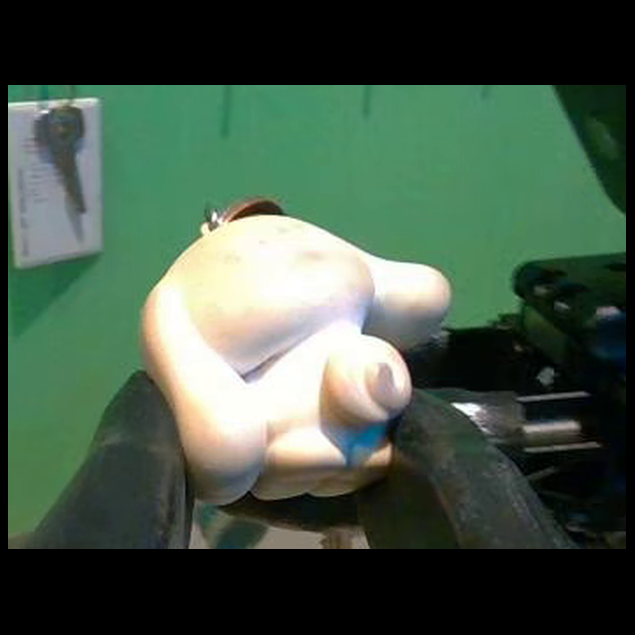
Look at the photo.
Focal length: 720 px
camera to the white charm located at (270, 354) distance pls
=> about 92 mm
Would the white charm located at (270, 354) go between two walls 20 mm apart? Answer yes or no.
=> no
